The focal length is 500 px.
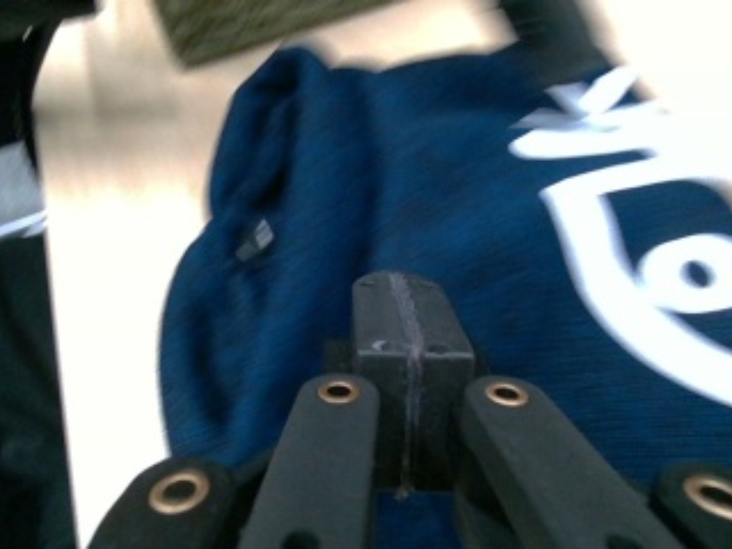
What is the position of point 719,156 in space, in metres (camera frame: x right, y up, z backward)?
(0.147, 0.049, -0.212)

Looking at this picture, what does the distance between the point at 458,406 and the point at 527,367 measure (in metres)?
0.079

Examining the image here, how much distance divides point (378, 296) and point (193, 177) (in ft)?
0.555

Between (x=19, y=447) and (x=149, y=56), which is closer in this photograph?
(x=19, y=447)

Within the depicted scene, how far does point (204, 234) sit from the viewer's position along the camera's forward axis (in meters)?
0.198

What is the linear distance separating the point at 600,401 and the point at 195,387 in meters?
0.122

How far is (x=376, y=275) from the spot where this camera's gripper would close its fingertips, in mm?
8

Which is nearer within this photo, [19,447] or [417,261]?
[417,261]

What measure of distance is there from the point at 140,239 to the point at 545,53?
174mm

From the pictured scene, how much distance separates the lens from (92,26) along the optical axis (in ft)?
1.130

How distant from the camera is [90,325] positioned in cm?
18.8

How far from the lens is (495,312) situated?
0.160 meters

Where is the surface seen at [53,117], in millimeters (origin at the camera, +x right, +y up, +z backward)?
(-182, 91, -279)

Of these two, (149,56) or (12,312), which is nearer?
(12,312)

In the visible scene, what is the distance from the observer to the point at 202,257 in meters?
0.191

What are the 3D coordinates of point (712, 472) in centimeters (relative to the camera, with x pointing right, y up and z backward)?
(3.9, -2.3, -5.8)

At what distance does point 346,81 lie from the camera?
8.79 inches

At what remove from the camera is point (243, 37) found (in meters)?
0.292

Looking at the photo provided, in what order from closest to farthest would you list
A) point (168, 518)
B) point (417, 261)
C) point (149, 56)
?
point (168, 518), point (417, 261), point (149, 56)

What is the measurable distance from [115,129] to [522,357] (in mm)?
241

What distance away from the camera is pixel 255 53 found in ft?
0.982

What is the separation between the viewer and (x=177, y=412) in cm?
15.5

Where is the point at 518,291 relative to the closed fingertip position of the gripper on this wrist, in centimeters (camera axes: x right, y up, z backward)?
(4.6, 0.1, -5.1)

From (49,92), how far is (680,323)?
0.350m

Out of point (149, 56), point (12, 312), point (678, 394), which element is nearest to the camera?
point (678, 394)

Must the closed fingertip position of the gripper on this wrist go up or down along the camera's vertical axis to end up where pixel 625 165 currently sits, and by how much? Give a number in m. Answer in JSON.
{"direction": "up", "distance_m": 0.048}

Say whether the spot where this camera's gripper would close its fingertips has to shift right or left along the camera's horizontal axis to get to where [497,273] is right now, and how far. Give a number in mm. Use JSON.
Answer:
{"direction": "right", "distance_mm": 40}
